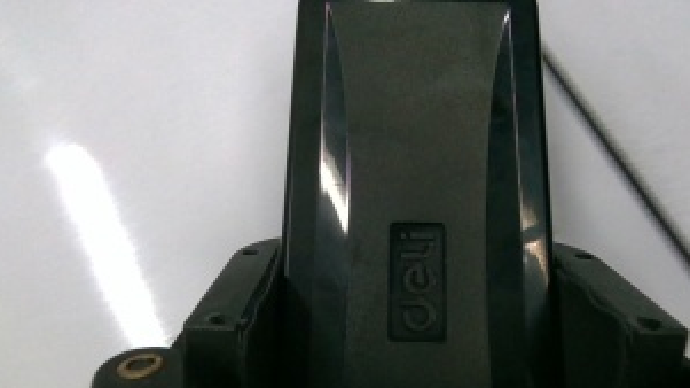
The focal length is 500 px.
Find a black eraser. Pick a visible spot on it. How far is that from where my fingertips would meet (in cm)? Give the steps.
Where the fingertips would meet: pixel (398, 267), depth ≈ 11.2 cm
Black eraser: pixel (413, 249), depth ≈ 7.8 cm
Forward = object depth - fingertip depth = 7.8 - 11.2 = -3.4 cm
Right of the fingertips ≈ 0.0 cm
Down from the fingertips ≈ -0.5 cm
Straight-line distance = sqrt(forward^2 + right^2 + down^2) = sqrt((-3.4)^2 + 0.0^2 + (-0.5)^2) = 3.4 cm
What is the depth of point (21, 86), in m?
0.130
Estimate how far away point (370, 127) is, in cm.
8.4
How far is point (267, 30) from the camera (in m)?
0.133
